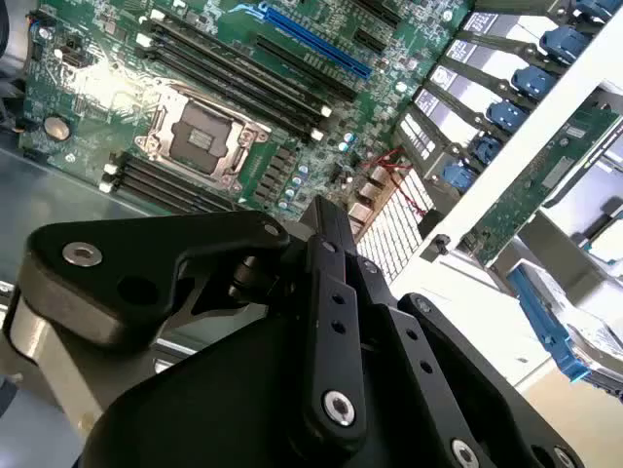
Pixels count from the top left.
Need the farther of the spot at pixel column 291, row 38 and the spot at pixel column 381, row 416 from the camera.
The spot at pixel column 291, row 38
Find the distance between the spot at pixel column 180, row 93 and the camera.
About 315 mm
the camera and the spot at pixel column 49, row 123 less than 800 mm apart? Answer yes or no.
Yes
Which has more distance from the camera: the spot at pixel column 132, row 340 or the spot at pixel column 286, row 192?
The spot at pixel column 286, row 192
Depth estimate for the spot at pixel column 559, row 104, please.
About 175 mm
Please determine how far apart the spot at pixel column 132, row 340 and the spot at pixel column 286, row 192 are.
About 294 mm
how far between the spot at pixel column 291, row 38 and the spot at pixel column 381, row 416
About 290 mm
